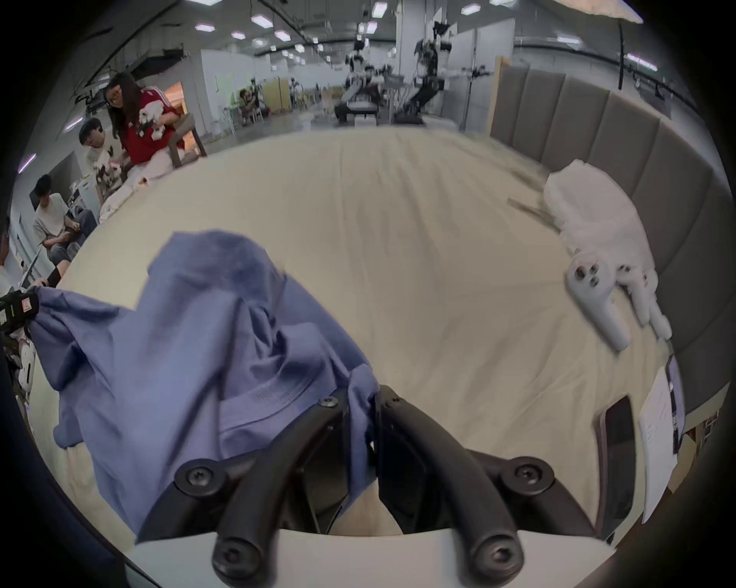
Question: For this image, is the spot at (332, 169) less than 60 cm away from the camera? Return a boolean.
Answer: true

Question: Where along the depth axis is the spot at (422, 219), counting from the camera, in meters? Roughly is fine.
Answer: roughly 0.25 m

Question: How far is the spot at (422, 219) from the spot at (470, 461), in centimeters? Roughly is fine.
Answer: roughly 25 cm

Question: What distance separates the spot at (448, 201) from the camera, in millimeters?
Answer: roughly 281 mm

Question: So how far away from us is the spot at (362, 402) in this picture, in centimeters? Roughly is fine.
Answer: roughly 10 cm

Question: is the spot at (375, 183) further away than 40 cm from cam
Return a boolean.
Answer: false

